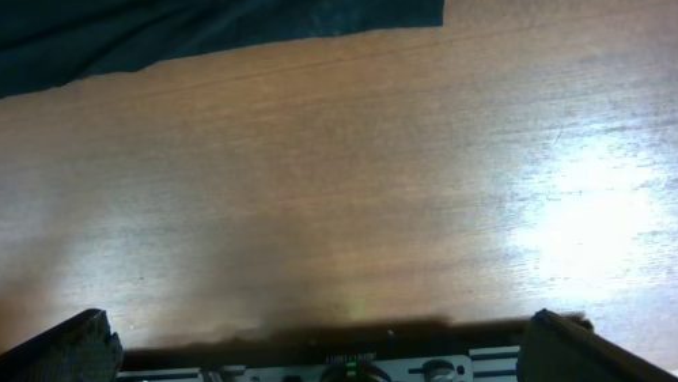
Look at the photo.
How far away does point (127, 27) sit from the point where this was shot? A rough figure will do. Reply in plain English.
It's about 288 millimeters away.
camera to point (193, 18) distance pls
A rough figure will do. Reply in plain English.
Estimated at 279 millimeters.
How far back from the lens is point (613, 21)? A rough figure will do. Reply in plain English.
Roughly 274 millimeters from the viewpoint.
